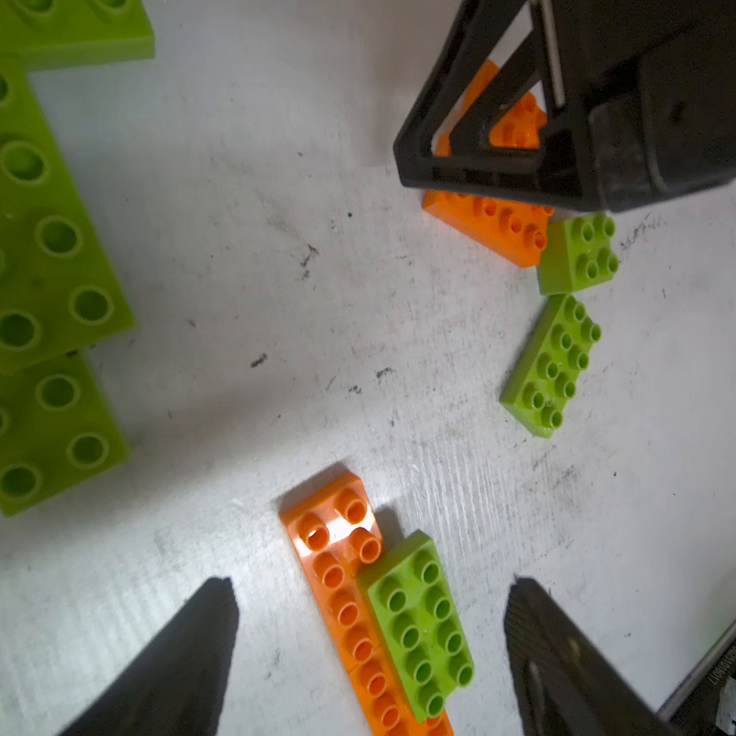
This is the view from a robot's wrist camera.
Q: how wide the lime-green brick at pixel x=400, y=584 is?
A: 0.030 meters
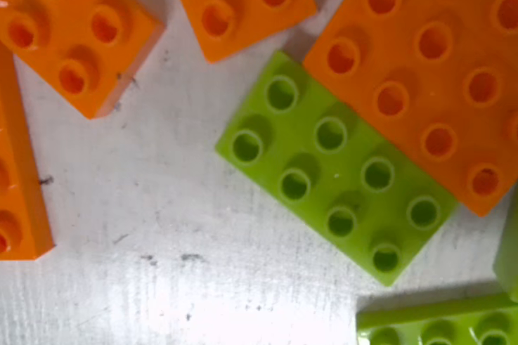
Q: how wide the small green brick at pixel x=296, y=139 is?
A: 0.030 meters
